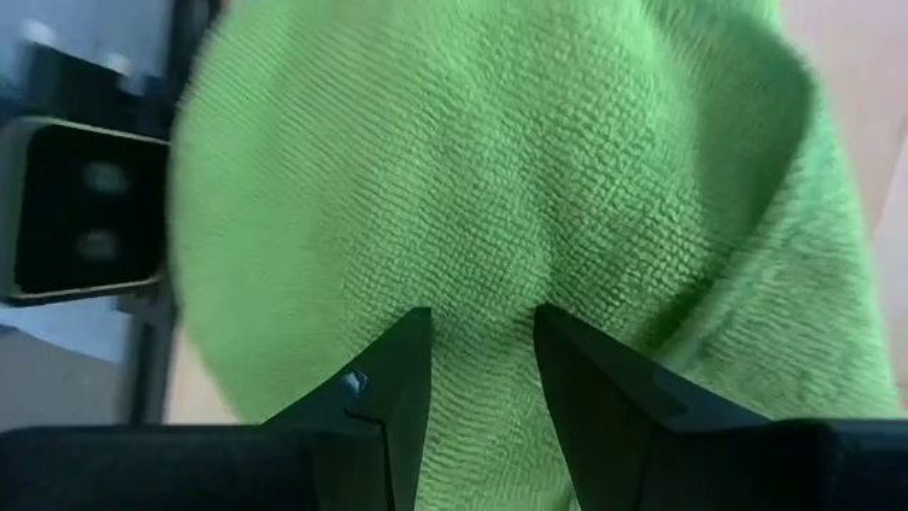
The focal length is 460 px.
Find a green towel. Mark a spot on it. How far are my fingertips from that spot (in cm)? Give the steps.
Where the fingertips would meet: at (496, 333), depth ≈ 10.9 cm
Green towel: at (483, 185), depth ≈ 9.9 cm
Ahead = object depth − fingertip depth = 9.9 − 10.9 = -1.0 cm
Right of the fingertips ≈ -0.4 cm
Down from the fingertips ≈ -3.3 cm
Distance = √(ahead² + right² + down²) = √((-1.0)² + (-0.4)² + (-3.3)²) = 3.5 cm
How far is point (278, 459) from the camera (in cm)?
3.4
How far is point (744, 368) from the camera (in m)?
0.09
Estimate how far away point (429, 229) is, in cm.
10.3
